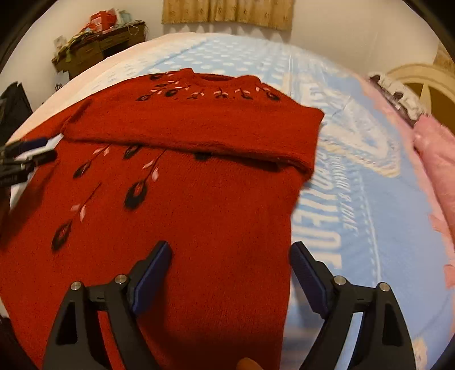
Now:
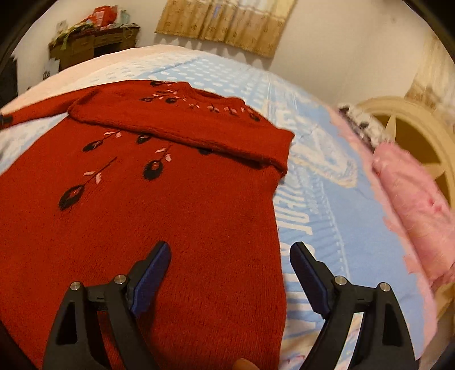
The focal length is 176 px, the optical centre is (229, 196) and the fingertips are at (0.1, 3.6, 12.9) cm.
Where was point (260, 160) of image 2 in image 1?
[275, 160]
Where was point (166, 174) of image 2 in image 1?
[150, 199]
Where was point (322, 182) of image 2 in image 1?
[360, 176]
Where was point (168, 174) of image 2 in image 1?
[152, 200]
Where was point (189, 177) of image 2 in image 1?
[177, 202]
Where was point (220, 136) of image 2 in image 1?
[224, 133]
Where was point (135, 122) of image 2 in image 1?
[127, 130]
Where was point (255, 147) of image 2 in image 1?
[270, 142]
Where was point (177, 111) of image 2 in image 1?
[176, 106]
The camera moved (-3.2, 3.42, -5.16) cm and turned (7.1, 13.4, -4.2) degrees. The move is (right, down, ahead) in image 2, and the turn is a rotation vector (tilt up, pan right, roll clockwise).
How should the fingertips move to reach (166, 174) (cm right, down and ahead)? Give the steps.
Same point in image 1: (150, 199)
Lens distortion: small
With the camera's turn undone = (150, 199) rotated by (-7.1, -13.4, 4.2) degrees = (92, 215)
Parallax in x = 92 - 166 = -74 px
Pixels from centre = 92 - 229 = -137 px
Depth = (focal length * move right - pixels from centre * move ahead) / parallax = (176 * (-3.2) - (-137) * (-5.16)) / (-74) = (-563.2 - 706.92) / (-74) = -1270.12 / (-74) = 17.2 cm
Right of the camera ~ -6.4 cm
Down from the camera ~ -2.3 cm
From the fingertips = (right, down, depth) - fingertips = (-6.4, -2.3, 17.2) - (0.1, 3.6, 12.9) = (-6.5, -5.9, 4.3) cm
Between the fingers? no
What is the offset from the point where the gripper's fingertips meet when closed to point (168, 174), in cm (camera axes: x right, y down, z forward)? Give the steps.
Same point in image 1: (152, 200)
Lens distortion: small
With the camera's turn undone = (152, 200) rotated by (-7.1, -13.4, 4.2) degrees = (94, 216)
Parallax in x = 94 - 168 = -74 px
Pixels from centre = 94 - 229 = -135 px
Depth = (focal length * move right - pixels from centre * move ahead) / parallax = (176 * (-3.2) - (-135) * (-5.16)) / (-74) = (-563.2 - 696.6) / (-74) = -1259.8 / (-74) = 17.0 cm
Right of the camera ~ -6.2 cm
Down from the camera ~ -2.2 cm
From the fingertips = (right, down, depth) - fingertips = (-6.2, -2.2, 17.0) - (0.1, 3.6, 12.9) = (-6.3, -5.8, 4.1) cm
Between the fingers? no
